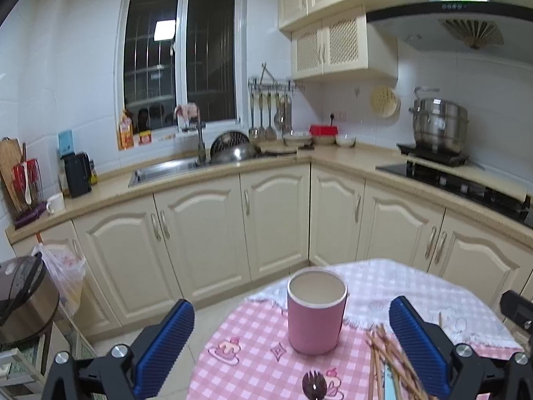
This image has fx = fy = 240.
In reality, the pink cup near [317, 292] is 7.4 centimeters wide.
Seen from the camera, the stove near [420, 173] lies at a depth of 96.3 centimeters.
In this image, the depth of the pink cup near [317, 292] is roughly 34.3 centimeters.
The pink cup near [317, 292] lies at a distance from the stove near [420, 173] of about 91.0 centimeters.
